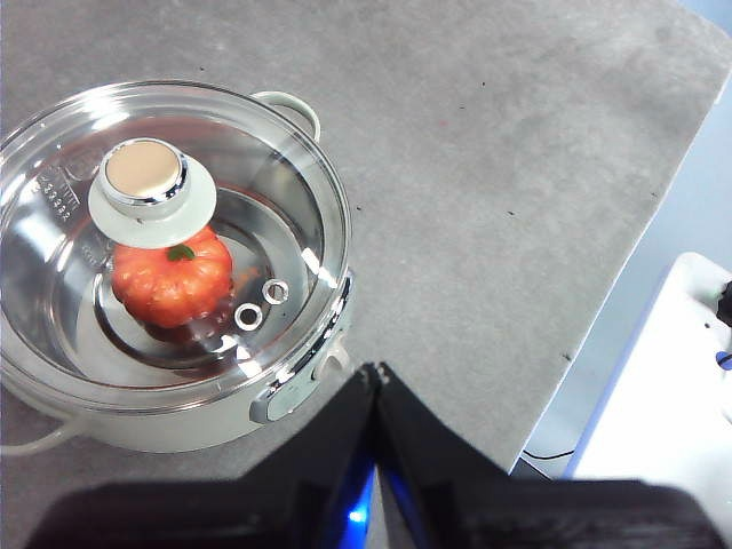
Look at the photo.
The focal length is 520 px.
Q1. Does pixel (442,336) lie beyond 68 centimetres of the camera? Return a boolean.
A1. false

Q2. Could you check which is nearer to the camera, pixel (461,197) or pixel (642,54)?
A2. pixel (461,197)

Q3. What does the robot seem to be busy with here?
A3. Possibly handling a cooking pot

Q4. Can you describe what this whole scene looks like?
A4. A pale electric-style cooking pot with a clear lid sits on a mottled grey surface, and a red-orange, pumpkin-shaped item is visible through the lid. Dark gripper fingers with a blue glow between them reach in from the bottom edge. Part of a white object shows at the right, beyond the edge of the grey surface.

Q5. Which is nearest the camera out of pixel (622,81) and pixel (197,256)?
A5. pixel (197,256)

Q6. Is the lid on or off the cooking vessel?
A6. On

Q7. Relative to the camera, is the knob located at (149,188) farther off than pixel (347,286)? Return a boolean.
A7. false

